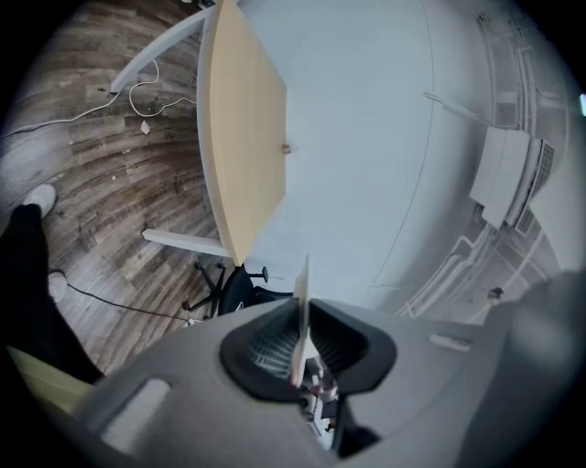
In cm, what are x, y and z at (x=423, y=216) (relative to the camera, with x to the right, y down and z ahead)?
(157.3, -20.4, 136.5)

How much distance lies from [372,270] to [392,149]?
1.615 meters

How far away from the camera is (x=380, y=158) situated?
112.3 cm

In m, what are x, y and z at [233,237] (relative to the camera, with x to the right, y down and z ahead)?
(-0.250, 0.018, 0.510)

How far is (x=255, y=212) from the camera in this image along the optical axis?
2.305 ft

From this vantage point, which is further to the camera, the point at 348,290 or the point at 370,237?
the point at 348,290

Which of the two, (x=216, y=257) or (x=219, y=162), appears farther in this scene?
(x=216, y=257)

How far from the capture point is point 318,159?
1.197 metres

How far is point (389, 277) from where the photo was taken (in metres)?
1.957

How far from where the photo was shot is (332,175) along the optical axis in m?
1.265

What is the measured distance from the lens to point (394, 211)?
1388 millimetres

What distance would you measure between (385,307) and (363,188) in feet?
8.741

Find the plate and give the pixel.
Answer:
[302,292]

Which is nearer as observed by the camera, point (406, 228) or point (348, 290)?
point (406, 228)

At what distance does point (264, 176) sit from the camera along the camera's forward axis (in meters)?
0.764

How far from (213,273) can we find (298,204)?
1.286 meters

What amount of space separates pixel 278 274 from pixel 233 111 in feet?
6.736

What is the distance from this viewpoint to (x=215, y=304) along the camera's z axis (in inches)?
51.63

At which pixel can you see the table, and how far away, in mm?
(241, 118), 424 mm
